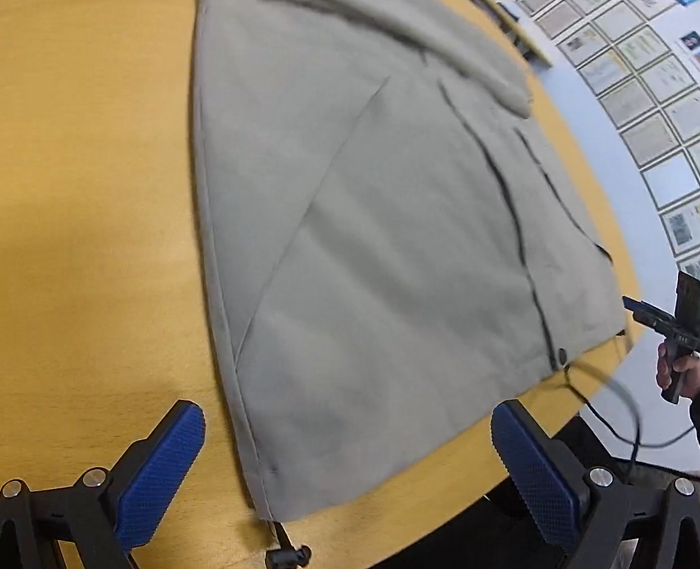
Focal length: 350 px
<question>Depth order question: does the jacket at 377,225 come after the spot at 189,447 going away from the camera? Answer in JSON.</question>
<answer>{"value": true}</answer>
